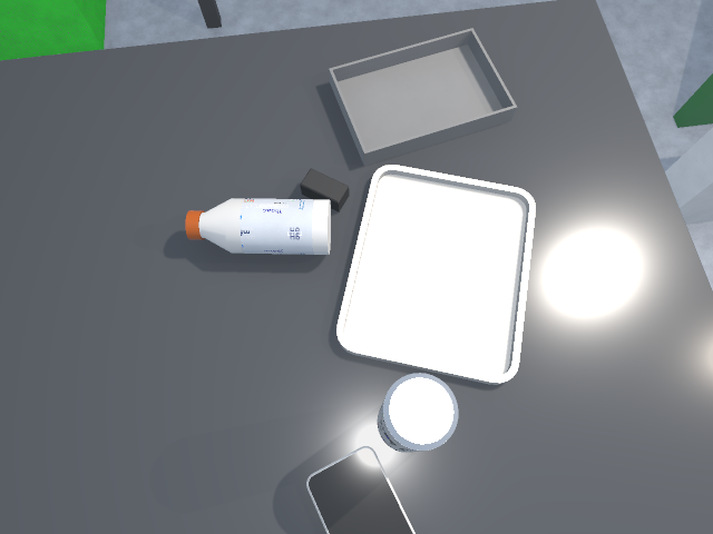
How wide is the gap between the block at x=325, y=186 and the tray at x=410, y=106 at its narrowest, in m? 0.042
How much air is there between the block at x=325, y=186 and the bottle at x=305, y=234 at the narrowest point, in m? 0.006
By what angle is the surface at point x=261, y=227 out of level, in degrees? 28
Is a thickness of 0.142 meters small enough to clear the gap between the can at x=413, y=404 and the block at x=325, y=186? yes
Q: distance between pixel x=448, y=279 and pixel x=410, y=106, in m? 0.220
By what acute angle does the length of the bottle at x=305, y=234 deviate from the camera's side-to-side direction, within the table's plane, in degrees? 1
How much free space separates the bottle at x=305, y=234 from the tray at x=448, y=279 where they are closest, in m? 0.025
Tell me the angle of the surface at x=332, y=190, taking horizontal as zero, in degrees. 1
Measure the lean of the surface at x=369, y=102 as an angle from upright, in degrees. 90
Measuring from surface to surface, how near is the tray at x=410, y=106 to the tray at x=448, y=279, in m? 0.014
